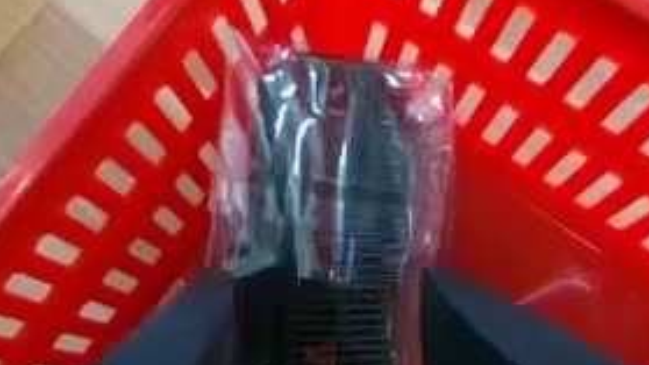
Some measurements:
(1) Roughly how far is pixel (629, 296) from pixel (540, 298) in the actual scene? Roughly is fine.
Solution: Roughly 17 mm.
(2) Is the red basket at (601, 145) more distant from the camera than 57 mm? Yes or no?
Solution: Yes.
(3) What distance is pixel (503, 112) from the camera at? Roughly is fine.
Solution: Roughly 135 mm.
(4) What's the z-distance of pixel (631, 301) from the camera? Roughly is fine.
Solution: Roughly 149 mm.
